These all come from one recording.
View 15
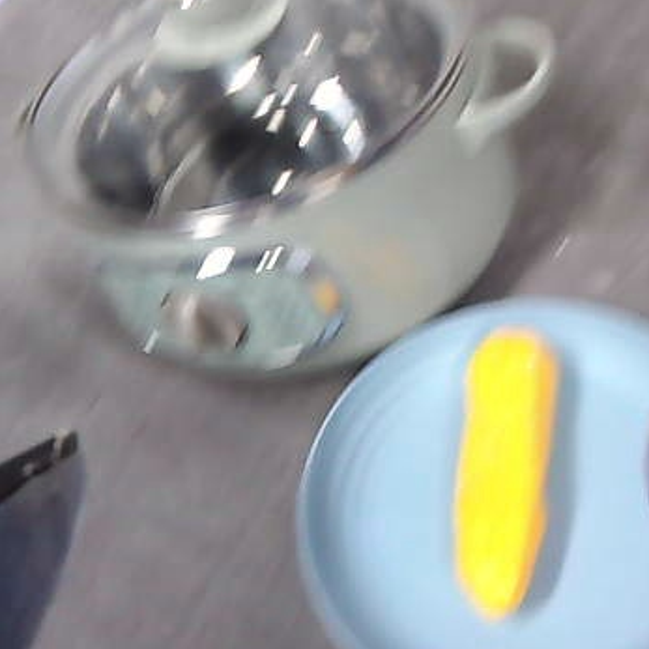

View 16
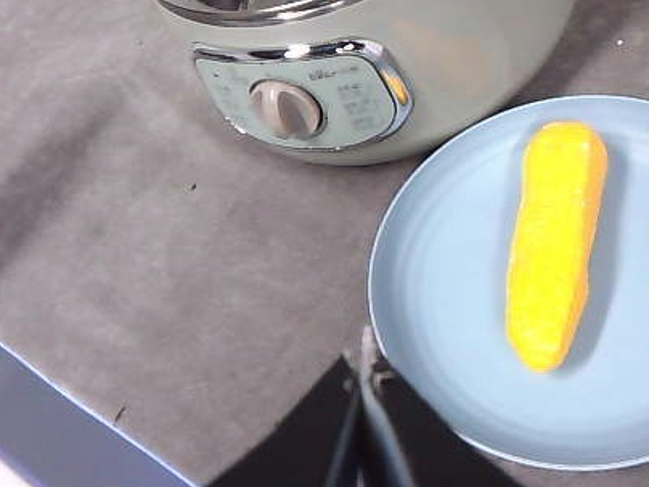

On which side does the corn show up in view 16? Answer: right
